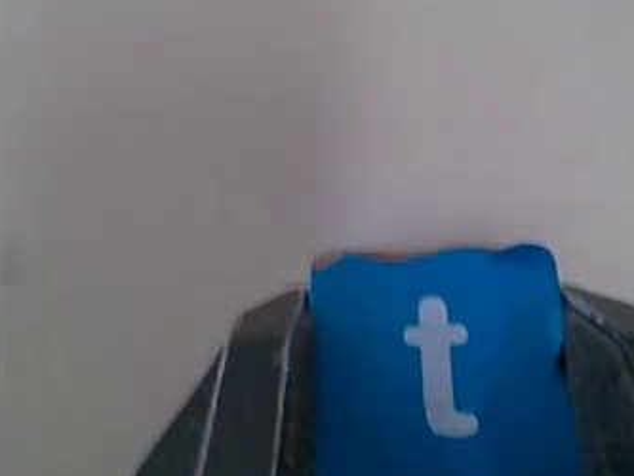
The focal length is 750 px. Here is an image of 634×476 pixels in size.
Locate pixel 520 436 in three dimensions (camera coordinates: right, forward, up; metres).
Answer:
(0.024, 0.089, -0.024)

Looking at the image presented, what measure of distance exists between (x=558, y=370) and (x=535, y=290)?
1.1 centimetres

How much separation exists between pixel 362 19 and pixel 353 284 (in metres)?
0.045

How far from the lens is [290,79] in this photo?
0.116 metres

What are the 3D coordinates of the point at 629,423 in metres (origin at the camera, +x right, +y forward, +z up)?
(0.030, 0.072, -0.018)

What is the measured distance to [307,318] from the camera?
9.8cm

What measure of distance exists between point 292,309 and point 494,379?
2.6 centimetres

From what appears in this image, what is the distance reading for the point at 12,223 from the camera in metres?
0.107

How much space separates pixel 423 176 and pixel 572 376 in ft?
0.115

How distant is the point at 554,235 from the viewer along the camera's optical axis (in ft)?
0.342

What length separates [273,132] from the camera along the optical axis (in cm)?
11.2

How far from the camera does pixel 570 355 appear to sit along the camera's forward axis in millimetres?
91

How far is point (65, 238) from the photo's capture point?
10.6 centimetres

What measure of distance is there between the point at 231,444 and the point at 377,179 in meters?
0.051

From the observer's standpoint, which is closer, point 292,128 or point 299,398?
point 299,398

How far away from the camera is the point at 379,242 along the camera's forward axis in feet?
0.341

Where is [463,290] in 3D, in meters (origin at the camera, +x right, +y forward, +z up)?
(0.019, 0.099, -0.007)

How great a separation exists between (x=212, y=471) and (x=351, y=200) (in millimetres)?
51

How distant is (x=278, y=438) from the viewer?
0.224 ft
